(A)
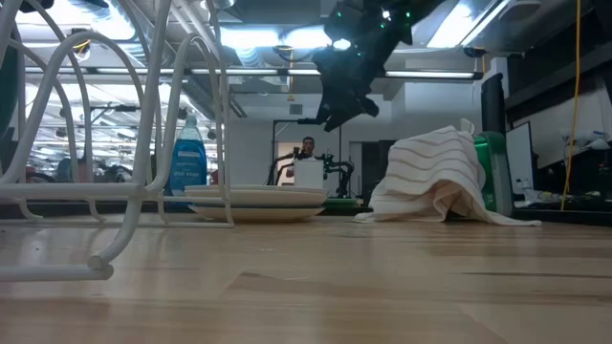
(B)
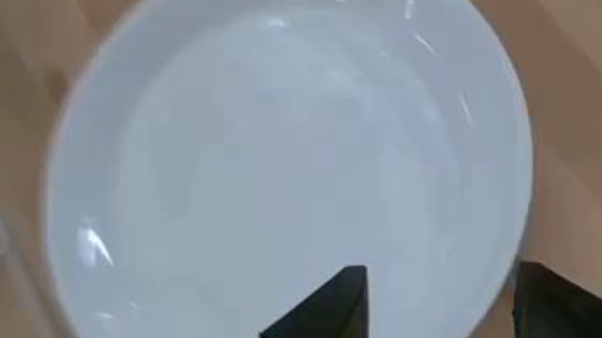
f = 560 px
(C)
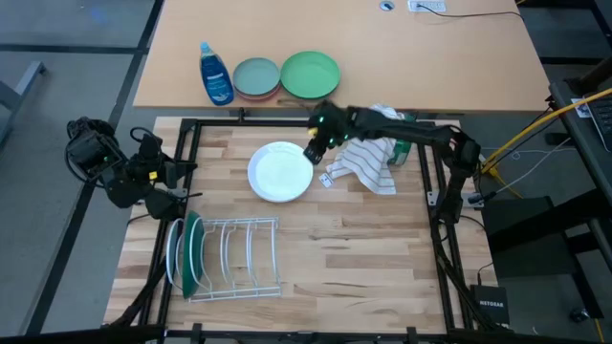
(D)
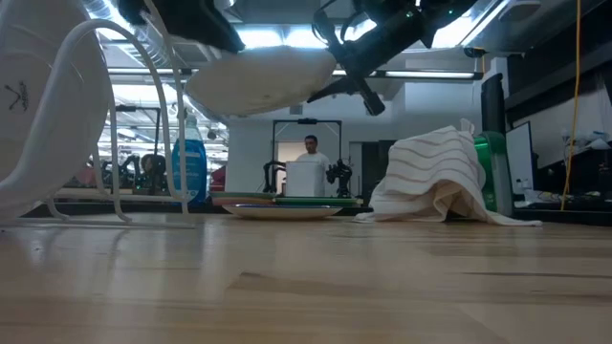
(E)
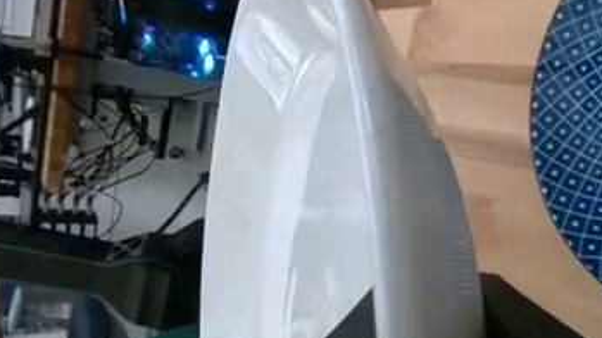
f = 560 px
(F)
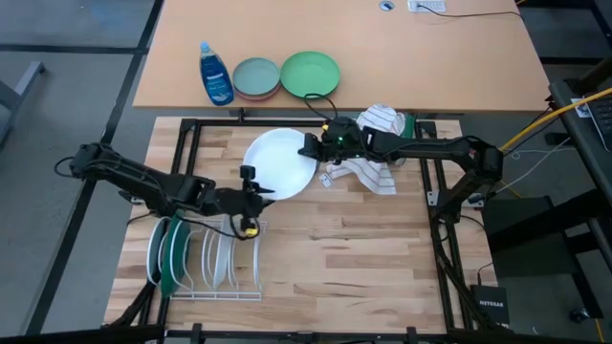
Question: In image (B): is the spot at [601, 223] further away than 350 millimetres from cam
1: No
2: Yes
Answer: 1: No

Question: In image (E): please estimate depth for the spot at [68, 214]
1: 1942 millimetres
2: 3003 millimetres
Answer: 1: 1942 millimetres

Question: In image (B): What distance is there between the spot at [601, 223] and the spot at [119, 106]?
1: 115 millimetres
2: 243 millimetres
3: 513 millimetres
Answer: 2: 243 millimetres

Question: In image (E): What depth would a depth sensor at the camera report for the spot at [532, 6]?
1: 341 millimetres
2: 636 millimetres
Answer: 1: 341 millimetres

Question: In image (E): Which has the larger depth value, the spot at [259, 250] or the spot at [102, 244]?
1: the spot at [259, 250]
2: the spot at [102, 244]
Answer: 2: the spot at [102, 244]

